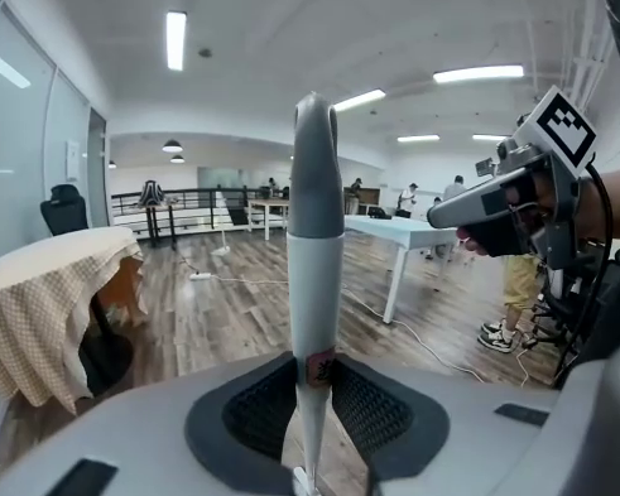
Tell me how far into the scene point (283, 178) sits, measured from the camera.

about 526cm

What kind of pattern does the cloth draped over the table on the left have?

It has a small checked pattern in beige and cream tones.

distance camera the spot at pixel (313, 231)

about 8cm

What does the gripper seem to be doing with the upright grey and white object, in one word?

Holding

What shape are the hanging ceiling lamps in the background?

Domed, like shallow bowls

